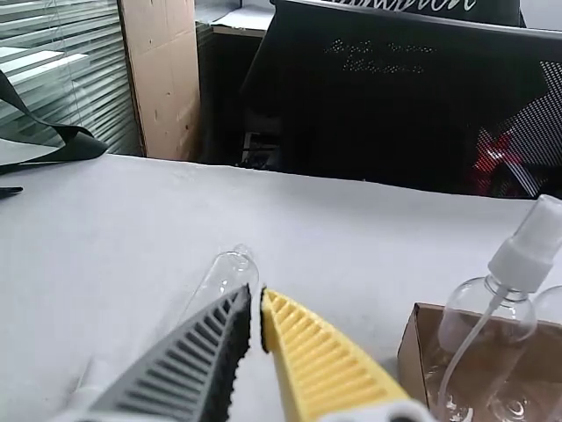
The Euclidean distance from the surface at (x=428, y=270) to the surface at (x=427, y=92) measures 0.25 m.
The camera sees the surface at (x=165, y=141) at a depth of 1.20 m.
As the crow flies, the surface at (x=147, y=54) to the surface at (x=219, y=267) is 0.85 m.
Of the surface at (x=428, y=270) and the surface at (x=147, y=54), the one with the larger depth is the surface at (x=147, y=54).
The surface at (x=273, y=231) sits 0.39 m from the camera.
